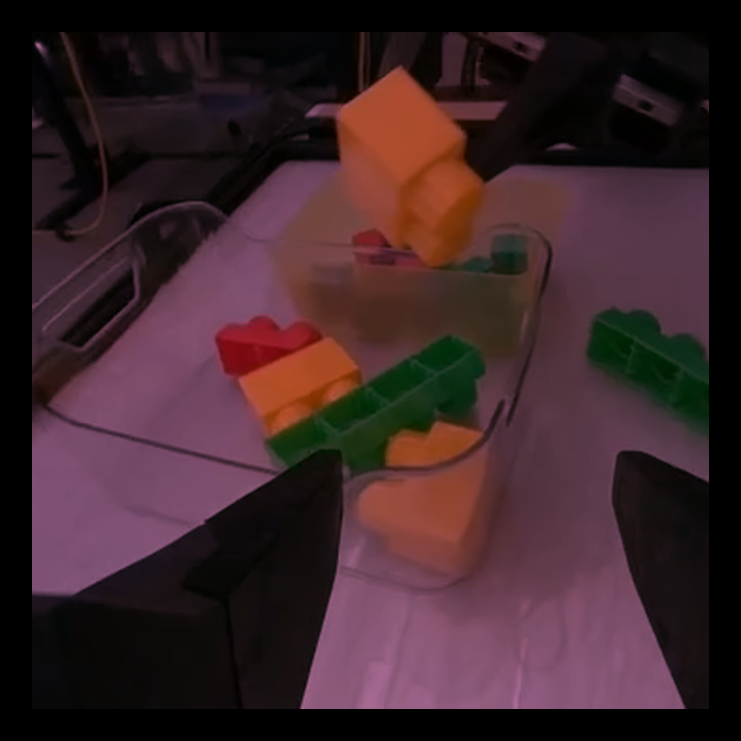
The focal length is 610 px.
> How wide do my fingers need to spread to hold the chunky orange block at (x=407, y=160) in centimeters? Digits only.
7
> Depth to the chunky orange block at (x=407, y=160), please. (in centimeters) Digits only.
24
